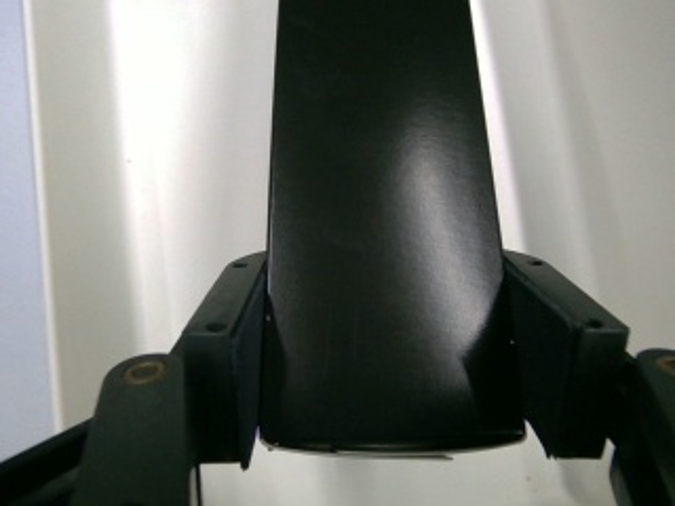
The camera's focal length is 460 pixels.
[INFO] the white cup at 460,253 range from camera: white cup not visible
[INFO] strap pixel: no strap visible
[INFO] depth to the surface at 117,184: 17.2 centimetres
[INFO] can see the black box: yes
